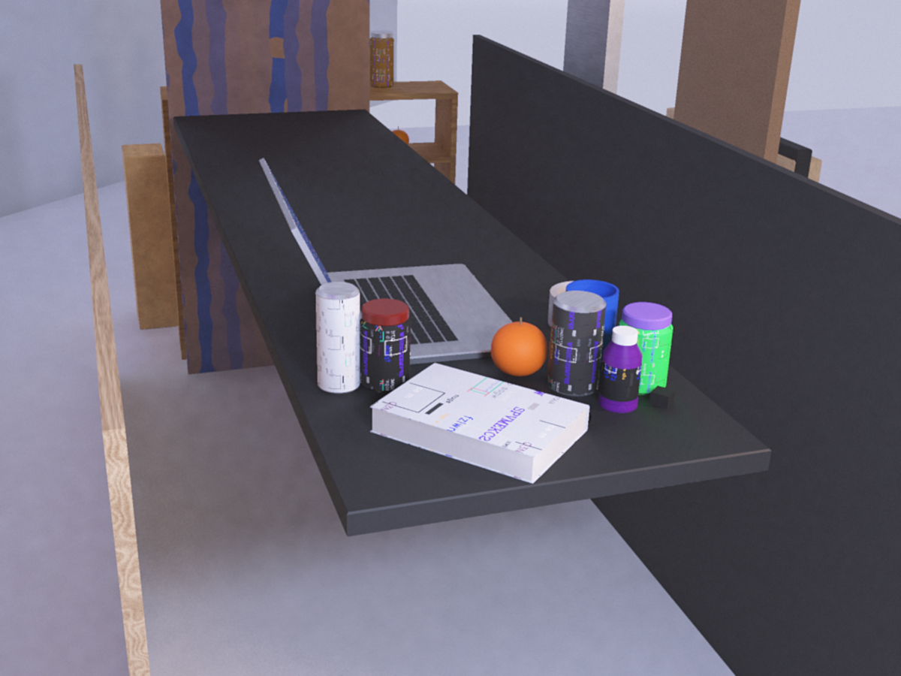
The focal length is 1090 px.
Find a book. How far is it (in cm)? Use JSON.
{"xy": [481, 420], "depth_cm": 124.5}
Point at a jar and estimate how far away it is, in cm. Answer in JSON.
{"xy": [651, 341], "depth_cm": 135.7}
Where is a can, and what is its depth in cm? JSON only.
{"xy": [338, 337], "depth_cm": 133.4}
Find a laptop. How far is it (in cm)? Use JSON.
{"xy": [429, 294], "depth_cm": 166.5}
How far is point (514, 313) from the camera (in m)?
1.634
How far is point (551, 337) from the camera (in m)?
1.376
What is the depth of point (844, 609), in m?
1.667
